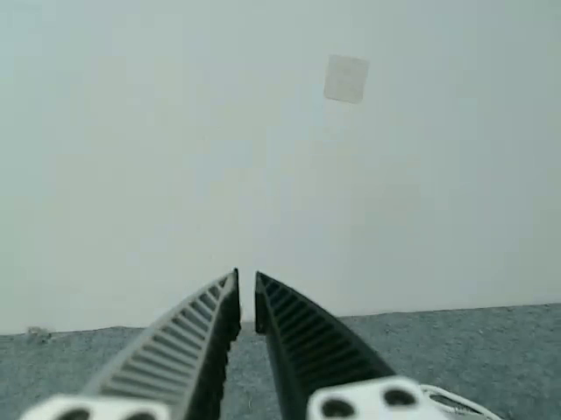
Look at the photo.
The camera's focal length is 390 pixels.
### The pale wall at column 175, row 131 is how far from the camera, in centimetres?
Its depth is about 53.4cm.

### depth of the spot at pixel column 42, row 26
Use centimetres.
The camera is 48.3cm from the spot at pixel column 42, row 26.

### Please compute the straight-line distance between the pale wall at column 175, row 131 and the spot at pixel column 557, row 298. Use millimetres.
It comes to 670mm.

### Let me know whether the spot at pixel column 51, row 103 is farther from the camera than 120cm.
No

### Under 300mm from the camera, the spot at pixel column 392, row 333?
No

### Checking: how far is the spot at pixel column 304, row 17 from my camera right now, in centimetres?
About 51.3cm.

